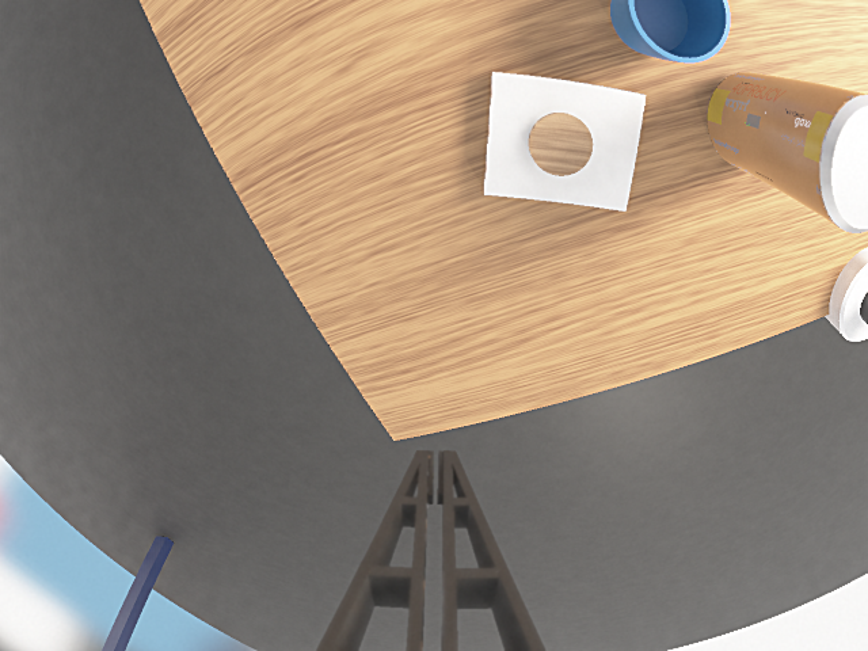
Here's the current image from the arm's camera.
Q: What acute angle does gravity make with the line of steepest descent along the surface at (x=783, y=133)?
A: 0 degrees.
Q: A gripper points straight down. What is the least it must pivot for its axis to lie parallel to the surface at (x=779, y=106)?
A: 0 degrees.
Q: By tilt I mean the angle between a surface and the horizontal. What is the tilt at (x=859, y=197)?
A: 0 degrees.
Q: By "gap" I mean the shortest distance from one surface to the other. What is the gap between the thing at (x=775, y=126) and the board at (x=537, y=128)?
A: 48 millimeters.
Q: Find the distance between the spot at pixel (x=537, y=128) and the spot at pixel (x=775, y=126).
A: 130 millimeters.
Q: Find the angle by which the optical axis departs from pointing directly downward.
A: 34 degrees.
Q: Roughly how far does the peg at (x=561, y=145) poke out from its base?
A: 6 millimeters.
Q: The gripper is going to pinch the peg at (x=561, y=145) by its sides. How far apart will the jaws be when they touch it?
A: 38 millimeters.
